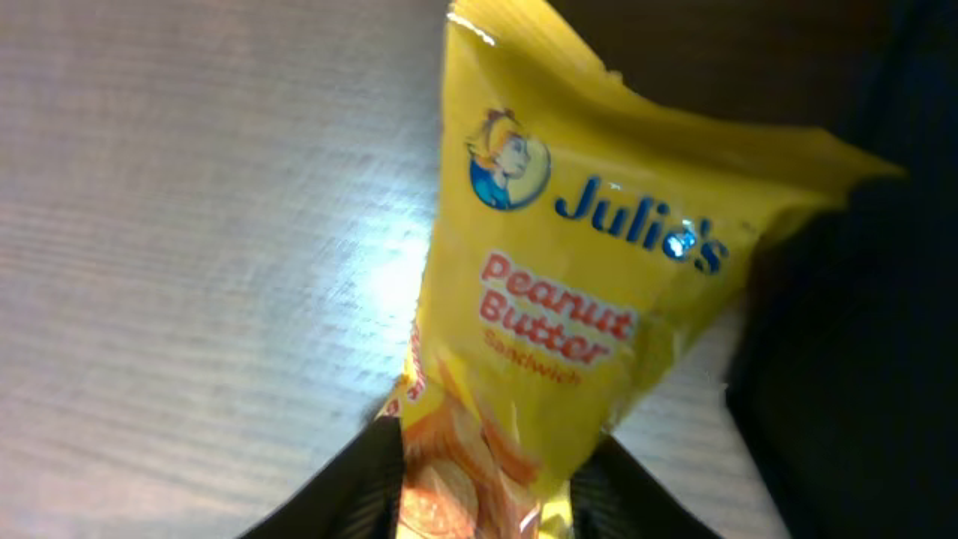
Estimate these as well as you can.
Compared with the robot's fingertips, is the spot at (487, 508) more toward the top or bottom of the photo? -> bottom
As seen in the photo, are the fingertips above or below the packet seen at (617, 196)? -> below
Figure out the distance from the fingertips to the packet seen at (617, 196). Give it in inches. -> 2.2
